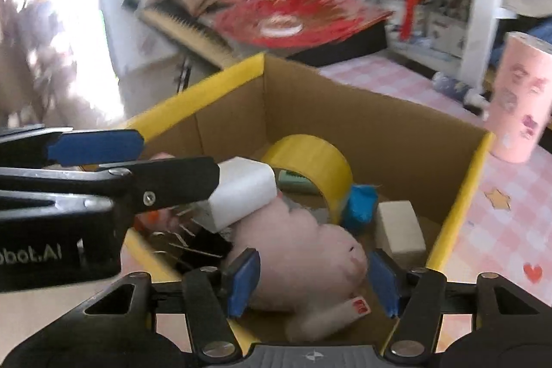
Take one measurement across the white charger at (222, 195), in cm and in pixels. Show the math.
Physical size ≈ 5.6 cm
Endpoints: (194, 213), (270, 167)
Size in the image = sqrt((270 - 194)^2 + (213 - 167)^2) = 89 px
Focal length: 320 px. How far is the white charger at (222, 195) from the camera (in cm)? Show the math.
Distance = focal length * physical size / size in the image = 320 * 5.6 / 89 = 20.1 cm
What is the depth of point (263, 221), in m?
0.20
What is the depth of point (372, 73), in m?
0.55
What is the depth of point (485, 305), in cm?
6.8
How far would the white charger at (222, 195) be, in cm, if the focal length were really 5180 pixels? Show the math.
Distance = focal length * physical size / size in the image = 5180 * 5.6 / 89 = 325.9 cm
